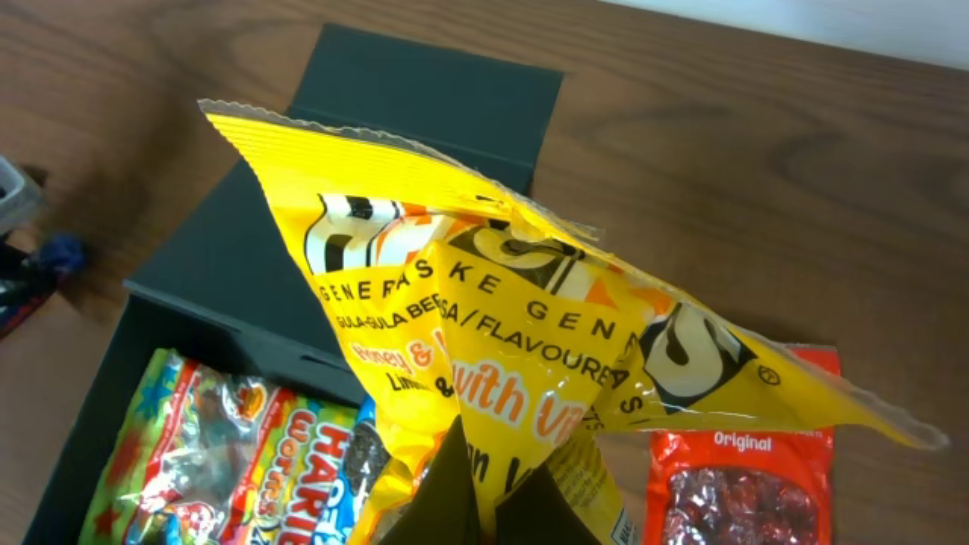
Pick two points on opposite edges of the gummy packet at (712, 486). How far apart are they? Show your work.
Actual span: about 9.6 cm
Edges: (648, 486), (828, 486)
Span in pixels = 828 - 648 = 180 px
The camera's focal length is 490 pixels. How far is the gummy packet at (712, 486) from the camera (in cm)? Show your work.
Depth = focal length * actual span / span in pixels = 490 * 9.6 / 180 = 26.1 cm
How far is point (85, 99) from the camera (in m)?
0.419
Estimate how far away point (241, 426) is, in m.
0.322
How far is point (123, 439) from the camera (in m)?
0.310
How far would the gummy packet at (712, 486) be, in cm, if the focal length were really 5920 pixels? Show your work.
Depth = focal length * actual span / span in pixels = 5920 * 9.6 / 180 = 315.7 cm
